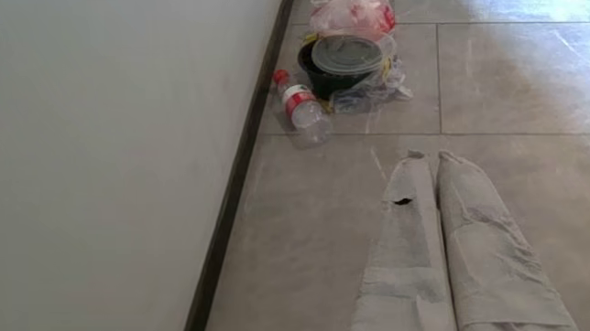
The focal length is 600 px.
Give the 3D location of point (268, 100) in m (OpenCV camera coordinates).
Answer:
(-0.050, -0.136, 1.289)

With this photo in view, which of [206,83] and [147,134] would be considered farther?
[206,83]

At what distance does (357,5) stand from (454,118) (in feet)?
1.168

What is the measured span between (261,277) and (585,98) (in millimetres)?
748

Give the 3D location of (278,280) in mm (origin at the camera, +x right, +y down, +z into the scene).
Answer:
(-22, 180, 938)

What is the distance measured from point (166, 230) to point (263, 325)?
0.206 m

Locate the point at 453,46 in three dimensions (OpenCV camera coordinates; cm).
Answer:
(36.6, -27.6, 135.8)

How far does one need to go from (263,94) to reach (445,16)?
1.680 ft

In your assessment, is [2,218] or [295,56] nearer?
[2,218]

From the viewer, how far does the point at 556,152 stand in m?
1.057

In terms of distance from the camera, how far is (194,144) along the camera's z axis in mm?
913

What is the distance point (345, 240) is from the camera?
0.978 meters

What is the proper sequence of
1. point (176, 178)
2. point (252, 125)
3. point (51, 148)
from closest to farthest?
point (51, 148), point (176, 178), point (252, 125)

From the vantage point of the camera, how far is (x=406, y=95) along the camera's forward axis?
123.6 cm

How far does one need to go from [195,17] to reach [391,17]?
590 millimetres

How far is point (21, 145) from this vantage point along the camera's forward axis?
0.533 meters

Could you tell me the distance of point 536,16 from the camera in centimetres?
140.8

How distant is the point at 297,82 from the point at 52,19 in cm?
69.3

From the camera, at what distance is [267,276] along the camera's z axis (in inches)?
37.31

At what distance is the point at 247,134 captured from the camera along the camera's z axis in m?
1.164

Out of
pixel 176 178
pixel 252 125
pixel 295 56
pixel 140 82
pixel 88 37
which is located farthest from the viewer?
pixel 295 56

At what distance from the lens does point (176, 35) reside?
0.856m

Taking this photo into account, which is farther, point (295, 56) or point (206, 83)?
point (295, 56)
